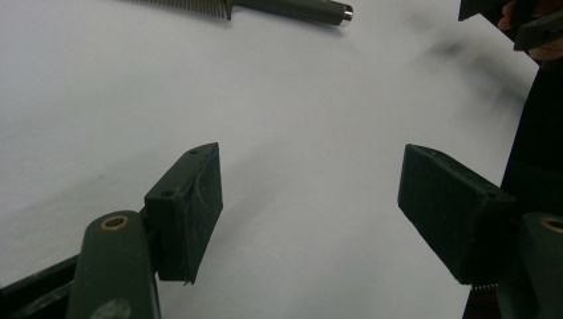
1. Give the depth of point (410, 140) relative to the camera. [cm] Tell me briefly.
Judging by eye, point (410, 140) is 23.7 cm from the camera.
2. Tell me by how much point (373, 295) is farther from the camera than point (31, 269). [cm] Tell me briefly.
The range offset of point (373, 295) beyond point (31, 269) is 5.0 cm.
3. Give the depth of point (335, 125) relative to the camera. [cm] Tell me briefly.
In camera coordinates, point (335, 125) has a depth of 20.9 cm.
4. Note to self: check how much farther point (153, 148) is from the camera than point (68, 231). [cm] Use a full sentence.
Compared with point (68, 231), point (153, 148) is farther from the lens by 3.1 cm.
5. depth from camera for point (242, 95)
[cm] Tell me briefly.
From the lens, point (242, 95) is about 18.9 cm away.
6. Tell me how far it is between point (373, 295) and point (410, 140). [cm] Use a full sentence.
The segment joining point (373, 295) and point (410, 140) has a length of 13.3 cm.
7. Please estimate how far point (153, 148) lies from point (68, 231). [cm] Tell me briefly.
The distance separating point (153, 148) and point (68, 231) is roughly 5.2 cm.
8. Distance between point (31, 269) and point (242, 95) please
[cm] Tell me briefly.
The Euclidean distance from point (31, 269) to point (242, 95) measures 13.5 cm.
